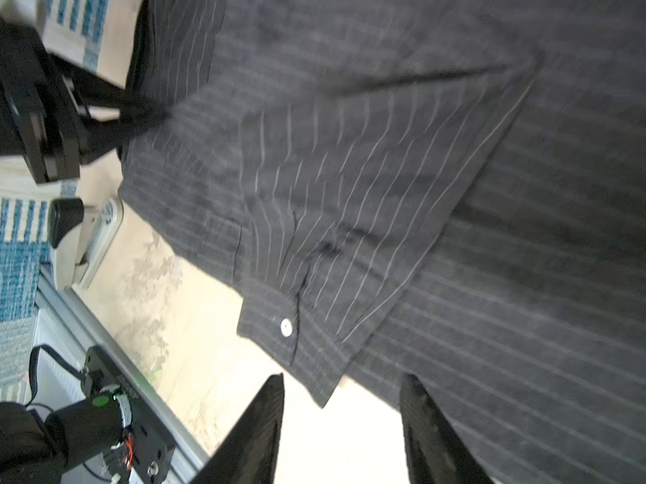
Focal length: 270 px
If I'm looking through this camera, how far away is the cuff @ [277, 309]?

about 0.220 meters

I need the actual distance from the cuff @ [277, 309] to the spot at pixel [551, 324], not the on-screen one.

about 0.177 meters

Camera distance of the spot at pixel [551, 324]?

about 0.135 meters

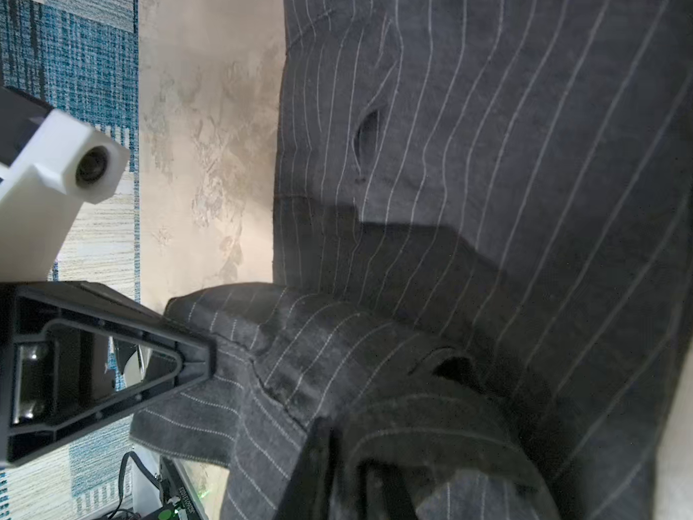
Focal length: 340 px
If I'm looking through this camera, how far away is the shirt @ [545, 157]?

about 0.107 meters

I need the actual distance from the shirt @ [545, 157] to the spot at pixel [662, 92], not the on-screen one.

about 0.030 meters

Camera distance of the spot at pixel [657, 141]?

about 0.087 meters

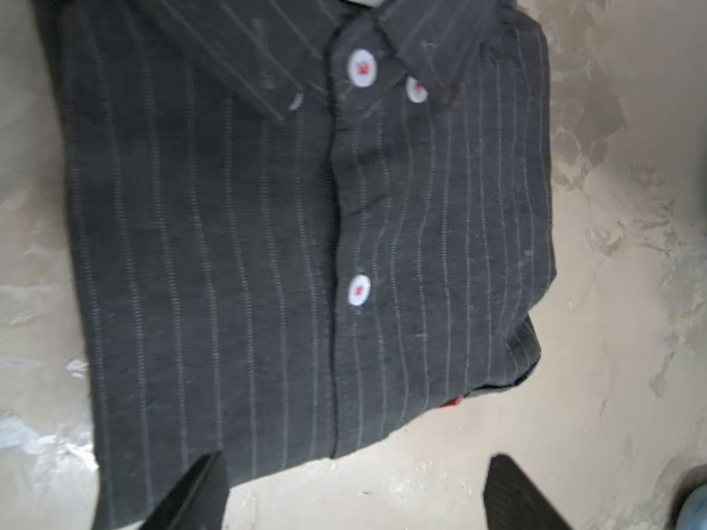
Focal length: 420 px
If I'm looking through this camera, how far away is the folded charcoal pinstriped shirt @ [274, 203]?

about 0.141 meters

I need the actual distance from the spot at pixel [153, 66] to the folded charcoal pinstriped shirt @ [274, 203], not the on-screen one.

about 0.052 meters

Camera distance of the spot at pixel [153, 66]?

about 0.120 meters

